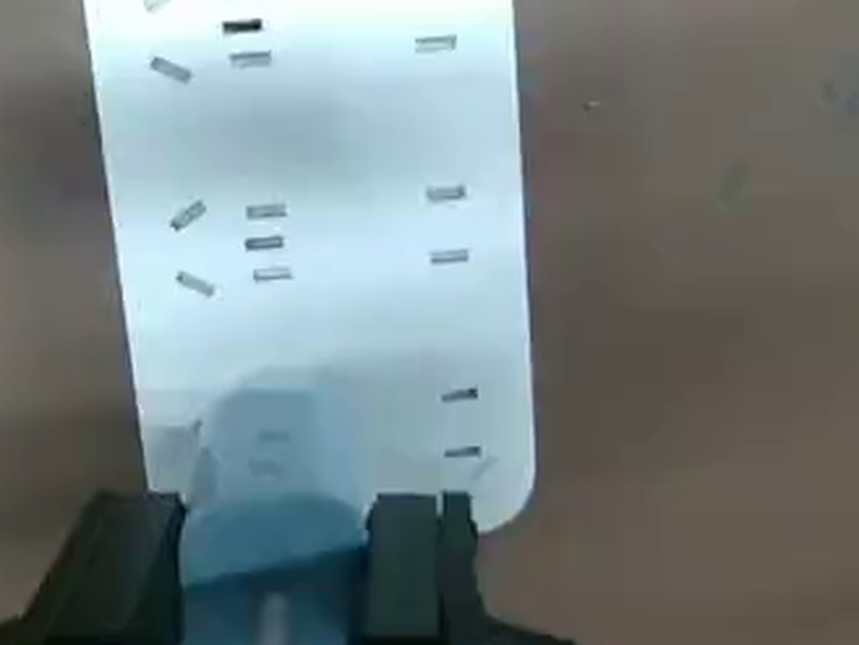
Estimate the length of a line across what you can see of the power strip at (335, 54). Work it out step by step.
Physical size: about 8.0 cm
Opposite edges: (94, 69), (514, 43)
Apparent size = sqrt((514 - 94)^2 + (69 - 43)^2) = 421 px
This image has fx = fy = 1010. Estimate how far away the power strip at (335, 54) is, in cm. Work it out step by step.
Distance from the camera = focal length * physical size / apparent size = 1010 * 8.0 / 421 = 19.2 cm
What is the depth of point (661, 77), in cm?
21.8
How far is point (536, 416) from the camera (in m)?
0.231
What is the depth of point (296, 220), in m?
0.197
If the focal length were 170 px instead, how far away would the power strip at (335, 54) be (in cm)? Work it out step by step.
Distance from the camera = focal length * physical size / apparent size = 170 * 8.0 / 421 = 3.2 cm
